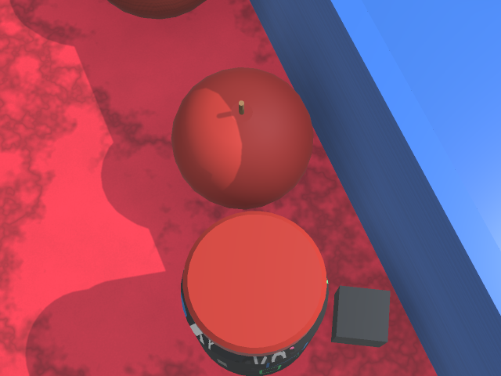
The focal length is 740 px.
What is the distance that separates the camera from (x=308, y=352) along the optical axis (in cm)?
37.4

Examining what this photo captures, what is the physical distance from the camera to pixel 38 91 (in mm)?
419

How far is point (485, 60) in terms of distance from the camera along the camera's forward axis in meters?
0.421

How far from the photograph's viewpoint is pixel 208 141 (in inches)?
13.53

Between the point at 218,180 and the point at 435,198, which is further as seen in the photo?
the point at 218,180

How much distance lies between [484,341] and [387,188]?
0.077 metres

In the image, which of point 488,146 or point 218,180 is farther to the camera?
point 488,146

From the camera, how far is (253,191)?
351mm

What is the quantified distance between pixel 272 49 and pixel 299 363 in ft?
0.578

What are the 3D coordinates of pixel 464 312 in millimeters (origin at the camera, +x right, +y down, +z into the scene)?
(85, 49, 294)

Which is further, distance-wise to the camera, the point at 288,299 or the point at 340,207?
the point at 340,207

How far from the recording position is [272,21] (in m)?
0.405

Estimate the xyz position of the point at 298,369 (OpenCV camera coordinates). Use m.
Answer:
(0.024, 0.090, 0.371)

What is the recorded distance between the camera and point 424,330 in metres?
0.360

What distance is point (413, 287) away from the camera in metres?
0.348

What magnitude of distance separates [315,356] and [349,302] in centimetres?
3.7

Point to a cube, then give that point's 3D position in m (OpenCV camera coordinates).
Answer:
[361, 316], at (0.053, 0.061, 0.355)

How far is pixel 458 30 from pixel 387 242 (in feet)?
0.471
